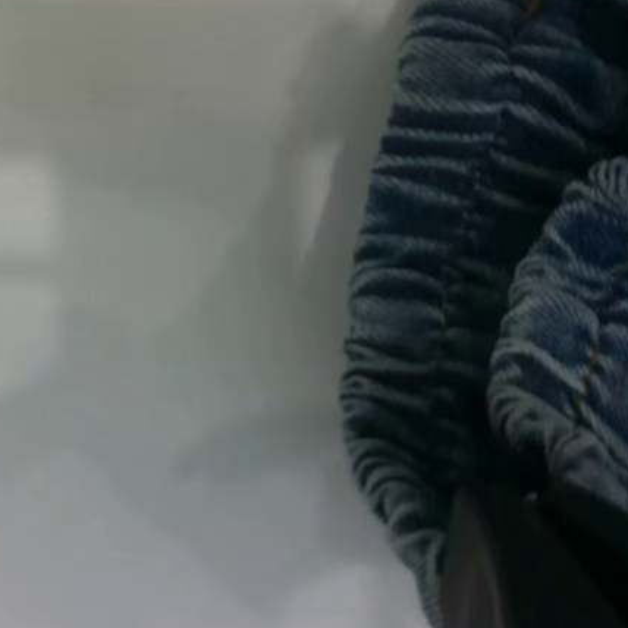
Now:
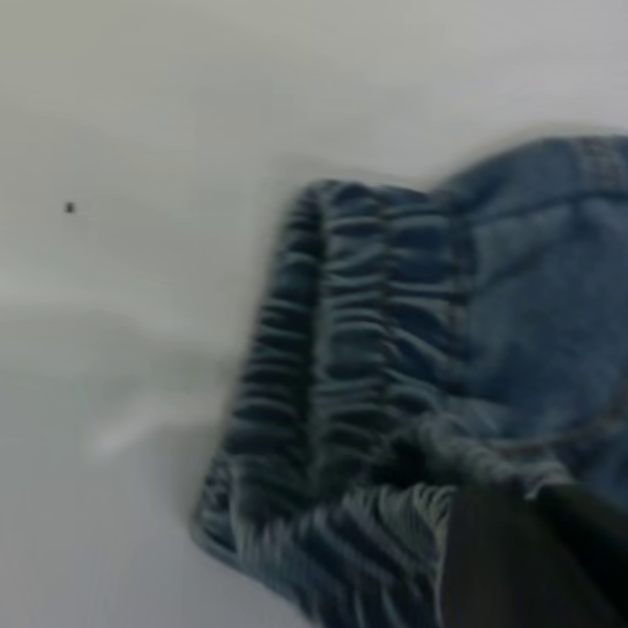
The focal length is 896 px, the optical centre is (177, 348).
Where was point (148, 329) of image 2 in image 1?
out of view
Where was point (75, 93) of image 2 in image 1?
out of view
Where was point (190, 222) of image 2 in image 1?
out of view
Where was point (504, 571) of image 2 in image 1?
on the gripper
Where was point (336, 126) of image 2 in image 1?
out of view
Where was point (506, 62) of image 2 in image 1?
out of view
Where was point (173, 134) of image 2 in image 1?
out of view
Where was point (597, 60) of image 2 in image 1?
out of view
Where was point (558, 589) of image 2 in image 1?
on the gripper
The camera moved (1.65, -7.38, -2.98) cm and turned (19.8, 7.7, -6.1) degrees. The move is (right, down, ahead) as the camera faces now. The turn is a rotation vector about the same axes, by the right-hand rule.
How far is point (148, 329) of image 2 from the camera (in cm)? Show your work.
Same point in image 1: out of view, so can't triangulate
Depth by eye ≈ 33.9 cm
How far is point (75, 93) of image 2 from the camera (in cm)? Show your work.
Same point in image 1: out of view, so can't triangulate
Depth by eye ≈ 35.6 cm
